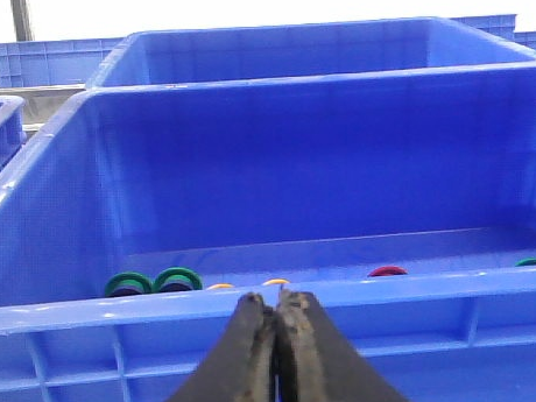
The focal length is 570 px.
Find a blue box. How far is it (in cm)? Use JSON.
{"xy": [209, 55], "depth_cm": 79.4}
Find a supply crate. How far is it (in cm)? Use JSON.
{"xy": [452, 175], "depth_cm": 53.5}
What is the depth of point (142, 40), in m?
0.77
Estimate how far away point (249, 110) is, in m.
0.49
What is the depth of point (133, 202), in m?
0.52
